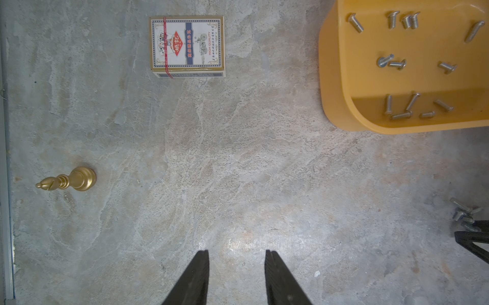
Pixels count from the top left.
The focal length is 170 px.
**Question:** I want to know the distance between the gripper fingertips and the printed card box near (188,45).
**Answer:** around 21.2 centimeters

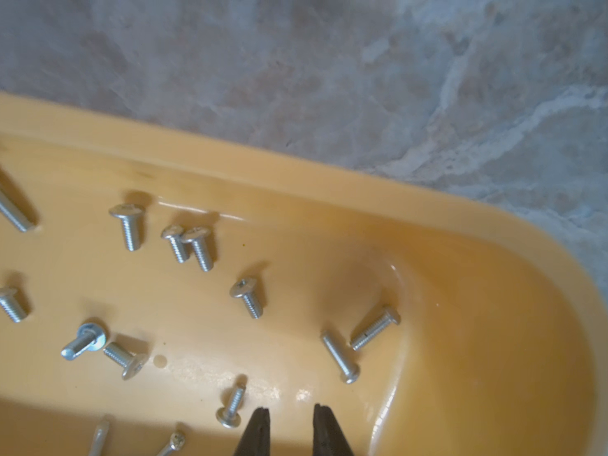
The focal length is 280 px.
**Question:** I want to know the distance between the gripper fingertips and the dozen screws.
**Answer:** around 8.9 centimeters

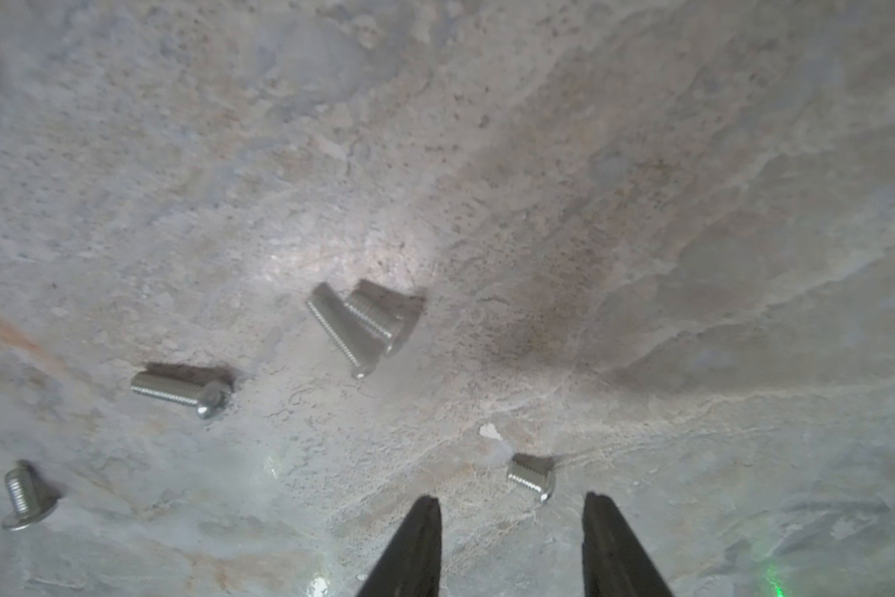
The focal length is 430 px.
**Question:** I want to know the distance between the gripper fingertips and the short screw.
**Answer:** around 3.1 centimeters

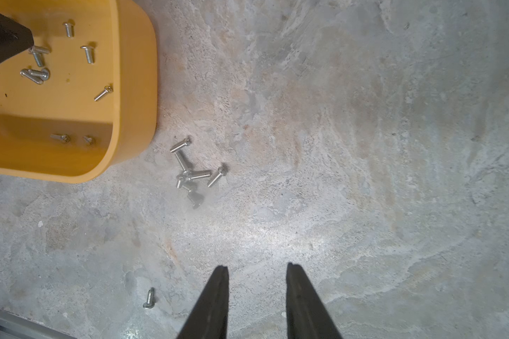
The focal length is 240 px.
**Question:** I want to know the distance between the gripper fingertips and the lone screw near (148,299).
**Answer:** around 23.7 centimeters

